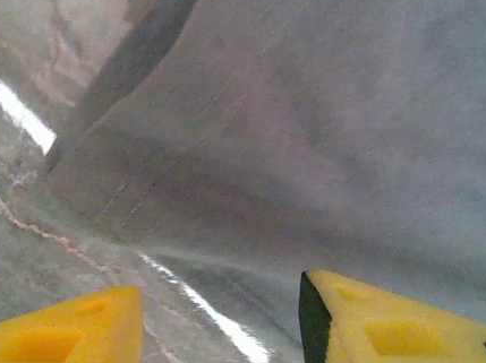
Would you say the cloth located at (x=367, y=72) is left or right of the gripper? right
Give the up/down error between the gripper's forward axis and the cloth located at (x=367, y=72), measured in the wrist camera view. 3.6 cm up
